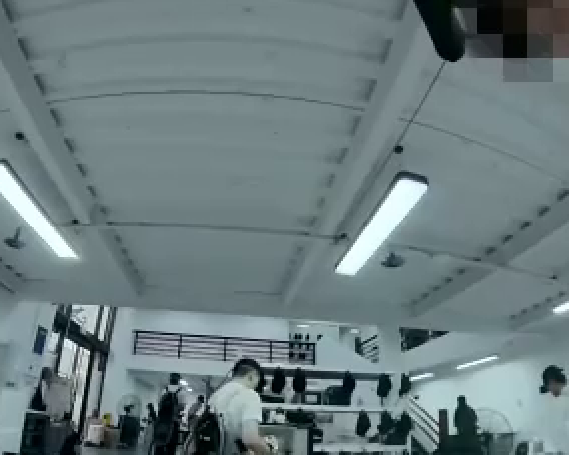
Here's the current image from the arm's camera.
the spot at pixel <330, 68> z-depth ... 5 feet
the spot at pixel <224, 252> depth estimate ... 10 feet
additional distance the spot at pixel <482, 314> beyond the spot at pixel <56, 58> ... 9 feet
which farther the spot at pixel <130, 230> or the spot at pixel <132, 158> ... The spot at pixel <130, 230>
